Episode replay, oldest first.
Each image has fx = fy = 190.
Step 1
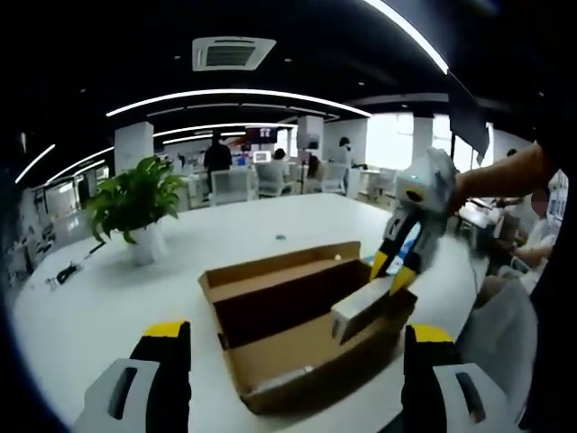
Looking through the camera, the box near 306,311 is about 0.35 meters away.
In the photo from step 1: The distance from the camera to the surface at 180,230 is 0.73 meters.
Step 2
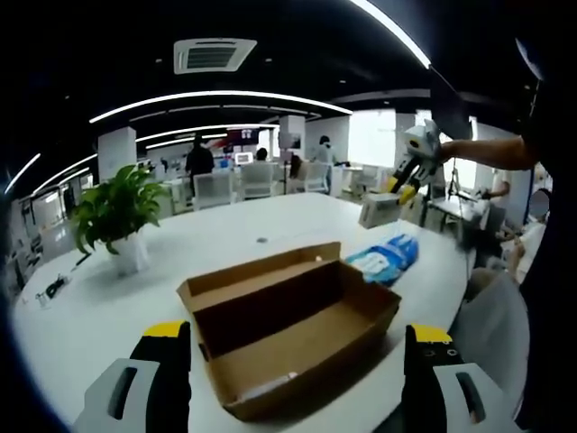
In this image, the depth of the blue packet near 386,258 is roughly 0.48 meters.
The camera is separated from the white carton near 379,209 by 0.34 meters.
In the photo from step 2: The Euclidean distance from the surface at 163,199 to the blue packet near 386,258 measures 3.18 meters.
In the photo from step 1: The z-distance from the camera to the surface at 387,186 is 4.09 meters.
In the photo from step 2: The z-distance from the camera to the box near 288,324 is 0.33 meters.
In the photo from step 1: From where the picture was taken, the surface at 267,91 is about 3.16 meters away.
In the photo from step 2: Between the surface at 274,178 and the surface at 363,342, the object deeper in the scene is the surface at 274,178.
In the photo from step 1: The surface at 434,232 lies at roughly 0.21 meters from the camera.
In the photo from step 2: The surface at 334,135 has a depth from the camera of 5.27 meters.
